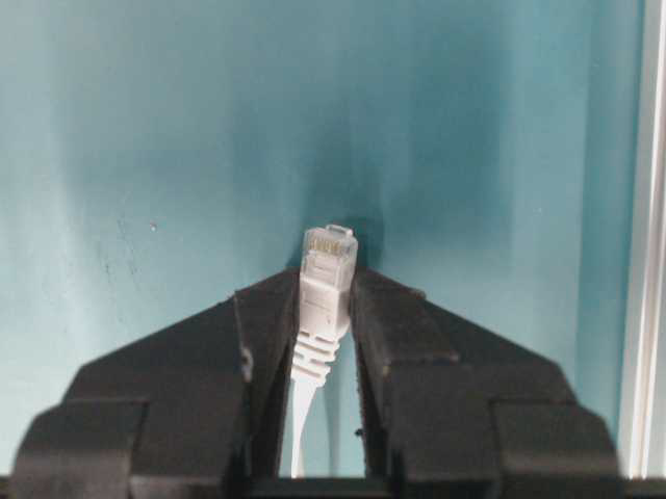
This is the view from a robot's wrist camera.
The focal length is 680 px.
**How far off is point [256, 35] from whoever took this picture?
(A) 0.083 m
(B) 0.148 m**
(B) 0.148 m

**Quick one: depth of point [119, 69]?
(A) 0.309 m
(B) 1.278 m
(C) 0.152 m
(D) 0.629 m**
(C) 0.152 m

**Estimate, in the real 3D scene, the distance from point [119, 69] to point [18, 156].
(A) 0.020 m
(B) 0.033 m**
(B) 0.033 m

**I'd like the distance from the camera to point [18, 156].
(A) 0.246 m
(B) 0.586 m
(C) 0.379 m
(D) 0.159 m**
(D) 0.159 m

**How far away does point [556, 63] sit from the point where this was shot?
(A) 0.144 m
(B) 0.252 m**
(A) 0.144 m

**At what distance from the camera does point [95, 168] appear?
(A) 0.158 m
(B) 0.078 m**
(A) 0.158 m

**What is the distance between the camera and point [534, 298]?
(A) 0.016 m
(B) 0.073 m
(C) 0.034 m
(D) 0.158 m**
(D) 0.158 m

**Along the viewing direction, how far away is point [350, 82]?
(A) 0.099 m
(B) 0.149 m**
(B) 0.149 m

